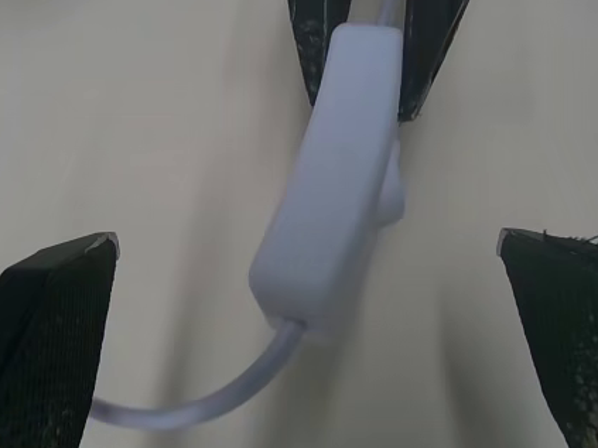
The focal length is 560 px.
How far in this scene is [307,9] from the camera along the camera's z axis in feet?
0.375

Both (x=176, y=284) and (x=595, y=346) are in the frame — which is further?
(x=176, y=284)

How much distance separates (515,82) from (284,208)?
128mm

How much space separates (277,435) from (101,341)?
8.5 centimetres

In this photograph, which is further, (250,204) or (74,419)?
(250,204)

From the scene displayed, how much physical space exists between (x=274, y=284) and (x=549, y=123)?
128mm

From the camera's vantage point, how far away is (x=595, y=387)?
7.6 centimetres

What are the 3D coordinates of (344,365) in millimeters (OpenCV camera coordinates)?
(13, 40, 163)

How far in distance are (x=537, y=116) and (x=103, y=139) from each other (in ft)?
0.541

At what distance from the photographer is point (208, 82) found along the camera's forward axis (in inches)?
8.83

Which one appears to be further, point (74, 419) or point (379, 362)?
point (379, 362)

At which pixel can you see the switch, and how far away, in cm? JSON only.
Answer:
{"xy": [330, 174], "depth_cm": 9.3}

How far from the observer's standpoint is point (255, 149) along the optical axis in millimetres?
203

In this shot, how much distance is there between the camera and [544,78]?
0.610 feet

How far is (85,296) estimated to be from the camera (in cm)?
8.4

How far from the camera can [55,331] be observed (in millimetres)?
73

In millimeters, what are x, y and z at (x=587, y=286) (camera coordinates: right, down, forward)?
(39, 8, 77)

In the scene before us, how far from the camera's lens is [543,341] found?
0.091 meters
